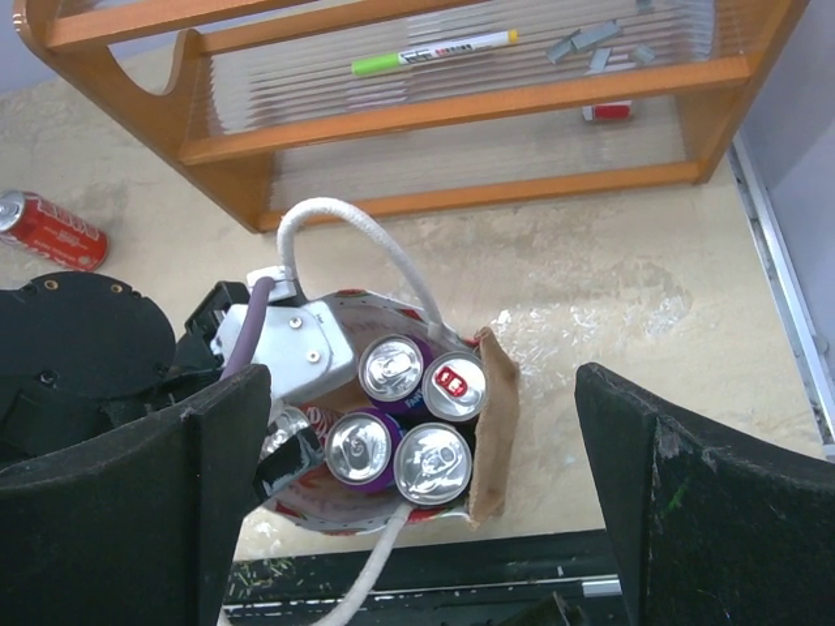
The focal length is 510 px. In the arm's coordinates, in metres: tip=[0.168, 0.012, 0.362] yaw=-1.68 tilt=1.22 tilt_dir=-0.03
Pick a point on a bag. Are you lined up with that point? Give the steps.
Bag: pixel (496, 417)
Going straight down, the gripper lands at: (500, 445)
Gap right in the image ~ 0.000 m
Gap up in the image ~ 0.017 m
Image right, in the arm's axes = (cos(yaw), sin(yaw)) = (cos(-1.68), sin(-1.68)) = (-0.109, -0.994)
Image up, in the arm's axes = (-sin(yaw), cos(yaw)) = (0.994, -0.109)
Move = gap right * image right + gap up * image up = 0.000 * (-0.109, -0.994) + 0.017 * (0.994, -0.109) = (0.017, -0.002) m
New position = tip + move = (0.168, 0.012) + (0.017, -0.002) = (0.185, 0.010) m
Length of the move = sqrt(0.017**2 + (-0.002)**2) = 0.017 m
Lined up (within 0.02 m)? 0.017 < 0.02, so yes
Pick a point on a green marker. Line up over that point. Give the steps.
Green marker: pixel (431, 50)
Going straight down, the gripper lands at: (500, 445)
Gap right in the image ~ -0.036 m
Gap up in the image ~ 0.316 m
Image right, in the arm's axes = (cos(yaw), sin(yaw)) = (cos(-1.68), sin(-1.68)) = (-0.109, -0.994)
Image up, in the arm's axes = (-sin(yaw), cos(yaw)) = (0.994, -0.109)
Move = gap right * image right + gap up * image up = -0.036 * (-0.109, -0.994) + 0.316 * (0.994, -0.109) = (0.318, 0.001) m
New position = tip + move = (0.168, 0.012) + (0.318, 0.001) = (0.486, 0.013) m
Length of the move = sqrt(0.318**2 + 0.001**2) = 0.318 m
Already lined up (within 0.02 m)? 0.318 >= 0.02, so no
